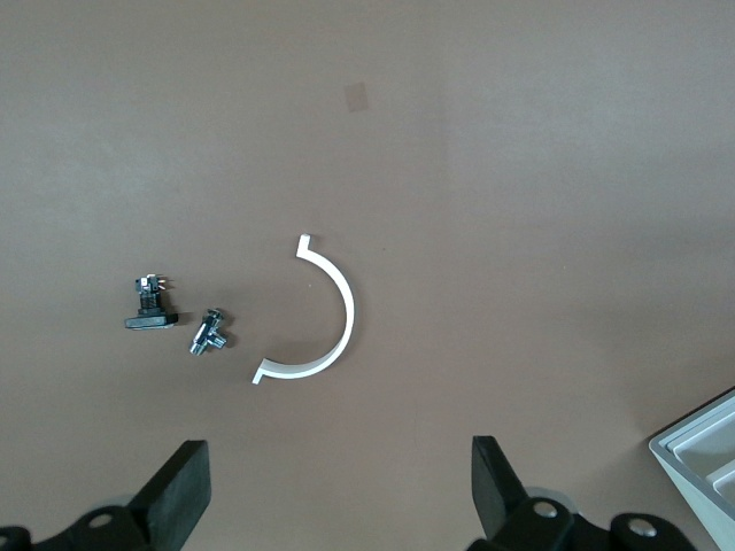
How far away from the viewer does the surface at (171,257) sit in cm? Just the number.
53.8
Is the surface at (454,118) nearer than 100 centimeters to the camera or not? Yes or no?
Yes.
Can you measure the surface at (289,105) to the surface at (454,118) in cm? Just the number.
18.7
If I'm looking through this camera, how far away is the surface at (43,456) in cm? Just the number.
58.8
Find the real distance, not the image one, between the surface at (43,456) and the surface at (663,318). (in cm) Just the number.
81.7
Camera distance of the surface at (667,488) in cm? Just the number.
58.0
What distance is there between the surface at (667,488) and the surface at (548,61) in cm? Just the number.
55.9
Estimate depth: the surface at (663,318). (in cm) Just the number.
53.9
